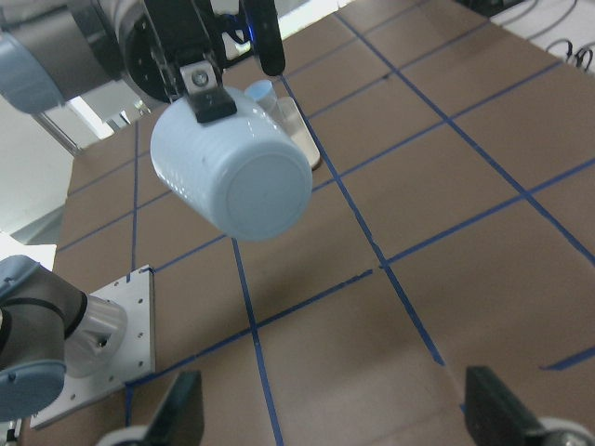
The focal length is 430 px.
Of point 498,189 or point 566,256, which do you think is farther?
point 498,189

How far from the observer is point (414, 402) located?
54.8cm

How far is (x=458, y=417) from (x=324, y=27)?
1141 mm

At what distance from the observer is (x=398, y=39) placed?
3.593 ft

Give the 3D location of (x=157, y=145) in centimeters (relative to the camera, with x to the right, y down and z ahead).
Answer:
(-10.9, -5.6, 32.3)

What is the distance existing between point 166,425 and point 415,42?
111.0 centimetres

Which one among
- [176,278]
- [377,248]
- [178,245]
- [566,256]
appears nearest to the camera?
[566,256]

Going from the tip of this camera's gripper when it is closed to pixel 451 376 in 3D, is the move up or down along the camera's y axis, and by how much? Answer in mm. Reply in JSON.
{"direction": "down", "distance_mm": 141}

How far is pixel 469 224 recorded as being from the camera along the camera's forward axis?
2.229 ft

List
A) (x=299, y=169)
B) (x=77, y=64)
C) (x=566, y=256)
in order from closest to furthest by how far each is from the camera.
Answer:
(x=299, y=169) < (x=77, y=64) < (x=566, y=256)

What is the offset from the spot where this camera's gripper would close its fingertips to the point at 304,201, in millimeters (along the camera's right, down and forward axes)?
(-9, -75, 172)

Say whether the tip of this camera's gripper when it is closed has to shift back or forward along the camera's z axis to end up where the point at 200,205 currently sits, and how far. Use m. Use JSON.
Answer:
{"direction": "forward", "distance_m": 0.148}

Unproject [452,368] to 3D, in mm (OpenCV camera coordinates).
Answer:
(194, 192, 556)

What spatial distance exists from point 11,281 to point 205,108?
0.534 m

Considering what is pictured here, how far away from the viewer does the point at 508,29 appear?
37.48 inches

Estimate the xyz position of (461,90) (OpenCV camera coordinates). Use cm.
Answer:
(32.6, -26.6, 88.1)

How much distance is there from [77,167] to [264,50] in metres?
1.226

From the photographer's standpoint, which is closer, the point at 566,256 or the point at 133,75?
the point at 133,75

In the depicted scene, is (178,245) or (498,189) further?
(178,245)

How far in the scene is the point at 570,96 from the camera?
75.6cm

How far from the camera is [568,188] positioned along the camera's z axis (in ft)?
2.124

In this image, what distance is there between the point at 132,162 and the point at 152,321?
60.7 centimetres

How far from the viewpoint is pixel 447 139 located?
808 millimetres

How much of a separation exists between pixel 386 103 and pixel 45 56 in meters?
0.712

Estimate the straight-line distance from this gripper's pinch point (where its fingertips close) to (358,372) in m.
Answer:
0.473

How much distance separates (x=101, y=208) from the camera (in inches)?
45.38

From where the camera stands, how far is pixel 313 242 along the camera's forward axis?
78.2 centimetres
